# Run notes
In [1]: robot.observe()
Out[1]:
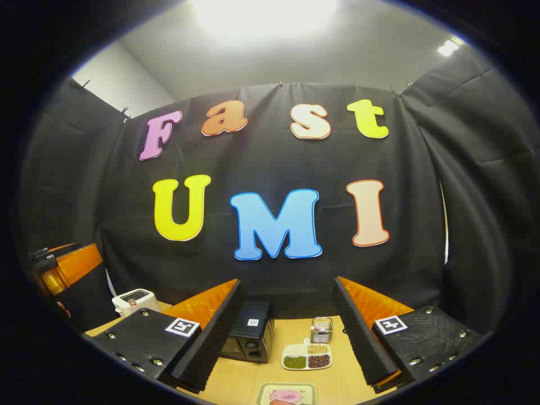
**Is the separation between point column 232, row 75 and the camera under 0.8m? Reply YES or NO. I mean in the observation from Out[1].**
NO.

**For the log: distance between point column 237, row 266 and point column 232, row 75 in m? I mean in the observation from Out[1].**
1.844

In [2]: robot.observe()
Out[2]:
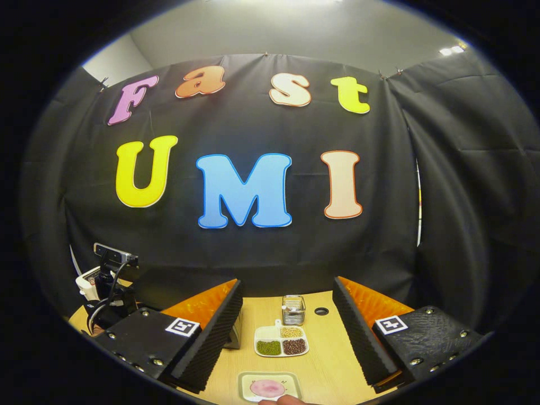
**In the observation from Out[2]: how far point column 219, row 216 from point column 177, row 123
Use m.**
0.430

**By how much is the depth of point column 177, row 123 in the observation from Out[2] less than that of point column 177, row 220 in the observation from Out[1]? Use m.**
0.128

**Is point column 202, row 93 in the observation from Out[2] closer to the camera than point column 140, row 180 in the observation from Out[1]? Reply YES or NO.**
YES.

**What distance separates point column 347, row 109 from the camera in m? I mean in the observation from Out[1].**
0.670

